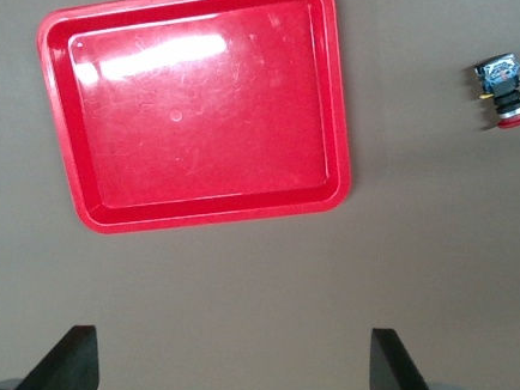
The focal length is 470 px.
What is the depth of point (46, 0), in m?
0.53
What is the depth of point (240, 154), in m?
0.57
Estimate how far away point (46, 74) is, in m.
0.53
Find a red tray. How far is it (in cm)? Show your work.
Pixel: (197, 98)
Endpoints: (55, 124), (341, 88)
Apparent size = √((341 − 55)² + (124 − 88)²) = 288 px
Physical size ≈ 33.2 cm
Depth = focal length × physical size ÷ apparent size = 470 × 33.2 ÷ 288 = 54.2 cm
